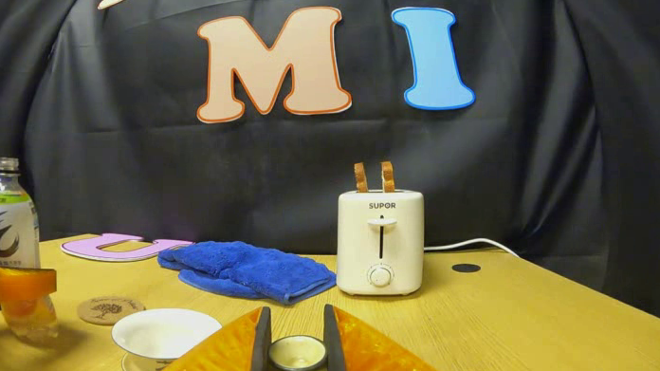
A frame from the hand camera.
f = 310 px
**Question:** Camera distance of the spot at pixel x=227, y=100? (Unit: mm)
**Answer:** approx. 719 mm

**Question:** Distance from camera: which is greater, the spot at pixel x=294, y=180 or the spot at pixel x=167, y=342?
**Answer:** the spot at pixel x=294, y=180

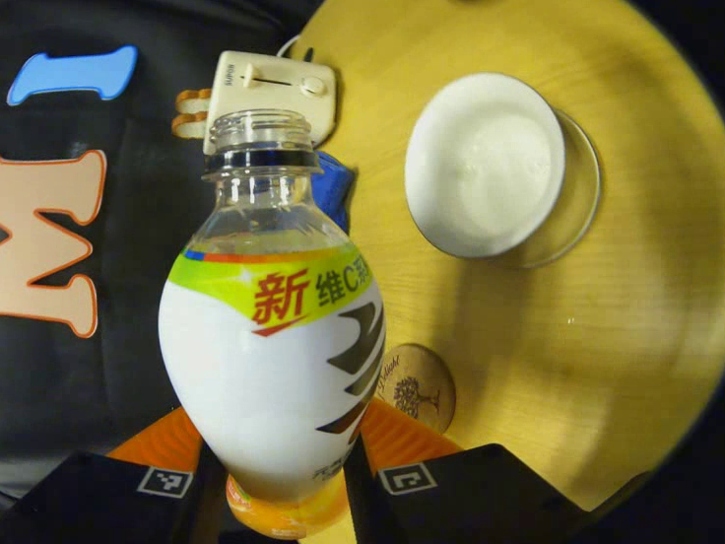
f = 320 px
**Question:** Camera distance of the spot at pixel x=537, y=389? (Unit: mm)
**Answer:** approx. 147 mm

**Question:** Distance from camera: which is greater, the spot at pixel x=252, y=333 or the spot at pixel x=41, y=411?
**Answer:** the spot at pixel x=41, y=411

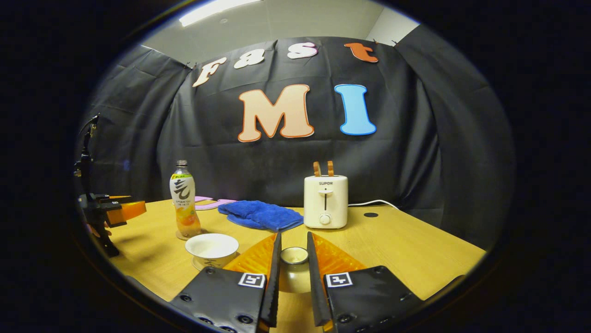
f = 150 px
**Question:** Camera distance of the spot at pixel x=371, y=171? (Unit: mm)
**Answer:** approx. 610 mm

